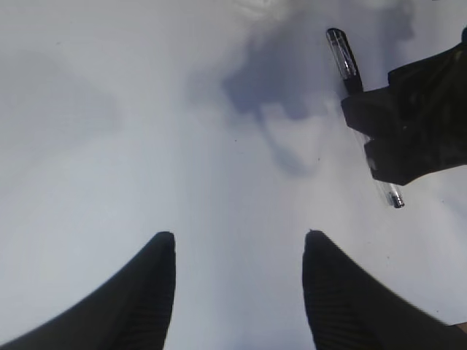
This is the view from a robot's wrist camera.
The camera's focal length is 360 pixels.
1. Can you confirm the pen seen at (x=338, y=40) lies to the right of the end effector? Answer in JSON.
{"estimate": true}
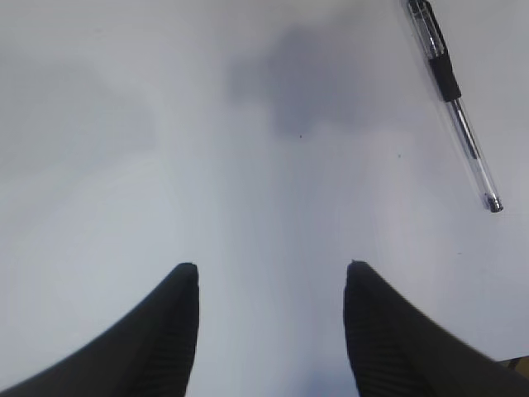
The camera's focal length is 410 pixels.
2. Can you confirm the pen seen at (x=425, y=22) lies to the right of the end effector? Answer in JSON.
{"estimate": true}
